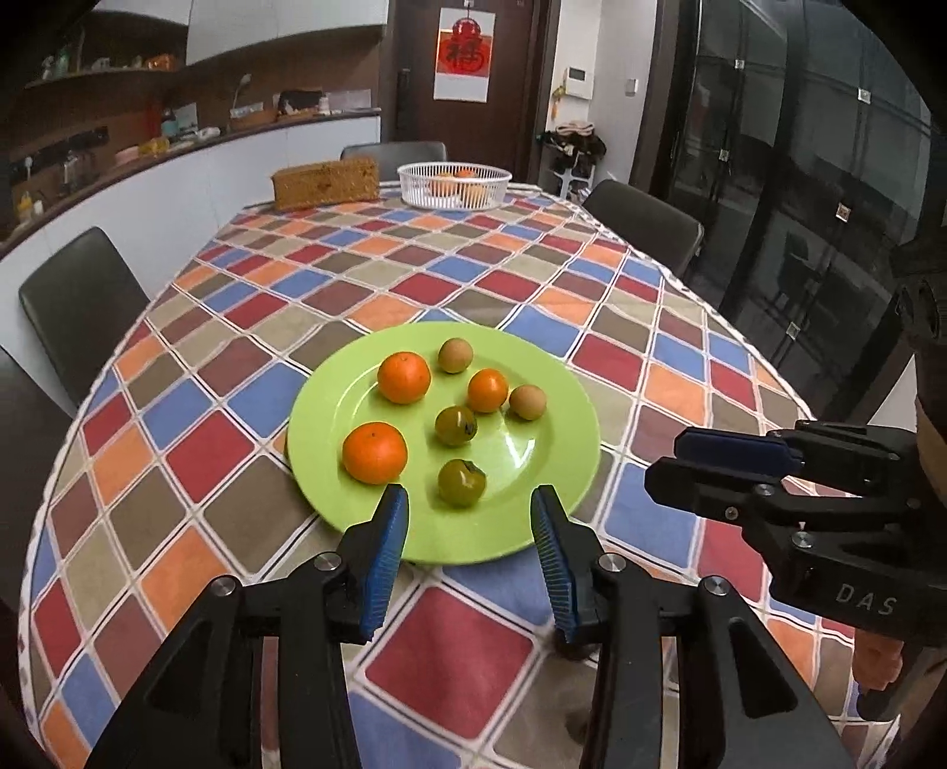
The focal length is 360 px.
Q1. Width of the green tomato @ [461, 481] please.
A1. About 1.1 inches.

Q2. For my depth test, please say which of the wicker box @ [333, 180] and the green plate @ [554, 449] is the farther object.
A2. The wicker box is farther.

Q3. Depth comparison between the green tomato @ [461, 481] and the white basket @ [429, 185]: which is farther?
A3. The white basket is the more distant one.

